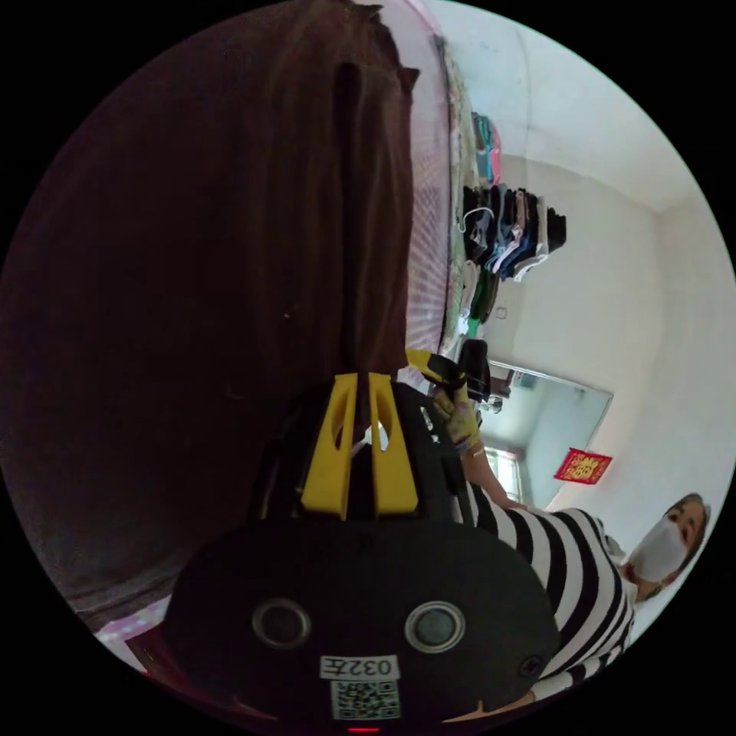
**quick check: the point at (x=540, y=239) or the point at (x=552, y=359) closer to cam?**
the point at (x=540, y=239)

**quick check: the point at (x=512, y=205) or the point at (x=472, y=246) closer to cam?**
the point at (x=512, y=205)

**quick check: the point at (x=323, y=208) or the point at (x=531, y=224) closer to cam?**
the point at (x=323, y=208)

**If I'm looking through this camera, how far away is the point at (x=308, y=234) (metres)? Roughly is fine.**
0.13 m

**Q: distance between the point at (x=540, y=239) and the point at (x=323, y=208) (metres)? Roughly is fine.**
0.94 m

